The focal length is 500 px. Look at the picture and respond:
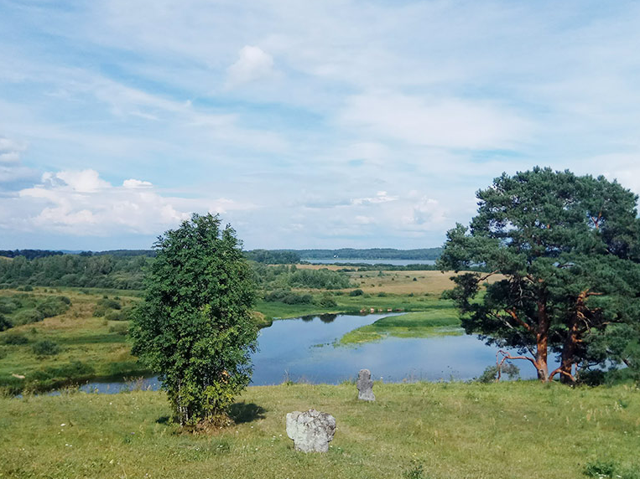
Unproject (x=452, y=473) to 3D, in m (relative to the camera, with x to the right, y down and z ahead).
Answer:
(3.04, 5.38, 11.49)

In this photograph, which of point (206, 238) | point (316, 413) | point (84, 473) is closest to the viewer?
point (84, 473)

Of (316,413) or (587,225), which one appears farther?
(587,225)

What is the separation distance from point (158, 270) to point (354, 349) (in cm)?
4311

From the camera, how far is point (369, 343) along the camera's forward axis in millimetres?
59743

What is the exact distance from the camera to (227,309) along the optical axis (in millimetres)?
15967

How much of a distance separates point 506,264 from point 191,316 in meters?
16.8

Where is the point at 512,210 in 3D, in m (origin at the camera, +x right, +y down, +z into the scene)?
(10.63, -1.58, 27.63)

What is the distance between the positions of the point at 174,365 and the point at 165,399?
8049 millimetres

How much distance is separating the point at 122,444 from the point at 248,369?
431 centimetres

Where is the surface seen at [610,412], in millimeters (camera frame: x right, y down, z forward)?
(10965, 6548, 18885)

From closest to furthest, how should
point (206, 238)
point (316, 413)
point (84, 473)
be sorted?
point (84, 473), point (316, 413), point (206, 238)

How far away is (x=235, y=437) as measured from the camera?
51.0 feet

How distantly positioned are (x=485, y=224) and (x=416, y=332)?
40.8 m

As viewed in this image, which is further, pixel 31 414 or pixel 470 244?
pixel 470 244

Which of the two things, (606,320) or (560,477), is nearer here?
(560,477)

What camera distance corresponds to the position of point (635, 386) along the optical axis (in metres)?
24.5

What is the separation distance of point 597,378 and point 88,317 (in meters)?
67.8

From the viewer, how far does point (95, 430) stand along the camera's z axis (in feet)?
52.9

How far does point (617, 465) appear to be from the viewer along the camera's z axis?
41.0ft

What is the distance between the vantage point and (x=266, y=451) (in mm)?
13119

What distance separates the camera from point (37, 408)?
19118 millimetres

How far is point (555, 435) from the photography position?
16.2 metres
